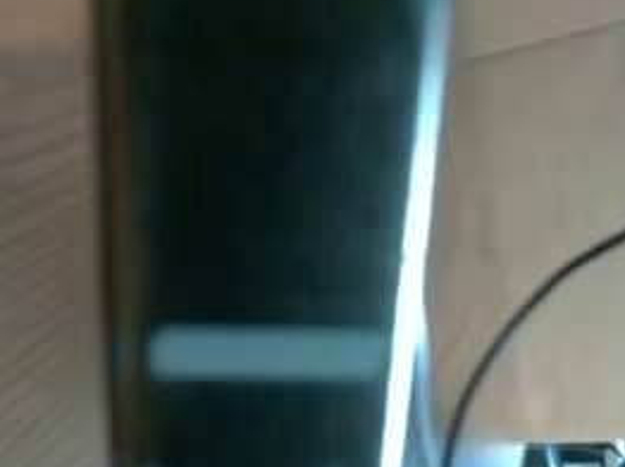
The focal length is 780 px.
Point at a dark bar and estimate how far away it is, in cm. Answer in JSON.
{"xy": [270, 20], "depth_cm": 4.2}
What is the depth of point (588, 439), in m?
0.835
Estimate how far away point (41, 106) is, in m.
0.186
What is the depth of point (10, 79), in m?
0.178
